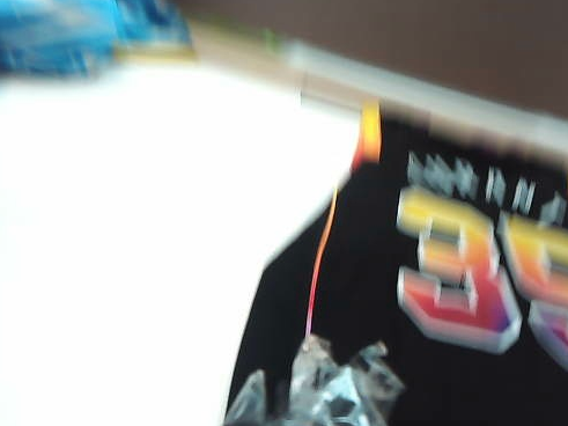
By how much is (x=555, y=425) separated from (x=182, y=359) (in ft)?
0.84

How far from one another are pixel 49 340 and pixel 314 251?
0.21 metres

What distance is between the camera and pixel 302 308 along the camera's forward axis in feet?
1.29

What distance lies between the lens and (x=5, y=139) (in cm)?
47.2

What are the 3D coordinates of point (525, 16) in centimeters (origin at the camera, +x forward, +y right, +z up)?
(67.8, 32.5, 26.4)

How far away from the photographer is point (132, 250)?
40.4cm

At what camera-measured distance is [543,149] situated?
2.372 feet

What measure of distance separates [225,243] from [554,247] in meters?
0.35

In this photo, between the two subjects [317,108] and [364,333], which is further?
[317,108]

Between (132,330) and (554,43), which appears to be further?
(554,43)

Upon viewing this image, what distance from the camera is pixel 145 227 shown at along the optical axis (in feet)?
1.40

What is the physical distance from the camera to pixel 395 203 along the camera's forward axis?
531 mm

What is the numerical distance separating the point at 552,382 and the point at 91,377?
0.32m

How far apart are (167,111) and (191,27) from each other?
0.840 ft

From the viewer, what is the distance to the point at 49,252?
15.17 inches

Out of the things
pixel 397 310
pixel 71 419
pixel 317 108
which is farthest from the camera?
pixel 317 108

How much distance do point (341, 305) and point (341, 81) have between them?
438mm

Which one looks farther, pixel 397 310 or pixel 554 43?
pixel 554 43

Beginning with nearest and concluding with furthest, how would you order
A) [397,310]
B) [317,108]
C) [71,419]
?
[71,419] → [397,310] → [317,108]

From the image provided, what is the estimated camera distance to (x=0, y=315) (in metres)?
0.34

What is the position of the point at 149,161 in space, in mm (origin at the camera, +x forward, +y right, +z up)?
(497, -124, 48)

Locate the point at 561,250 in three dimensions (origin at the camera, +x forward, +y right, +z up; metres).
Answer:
(0.533, 0.289, -0.039)

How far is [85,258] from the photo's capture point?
0.39 metres
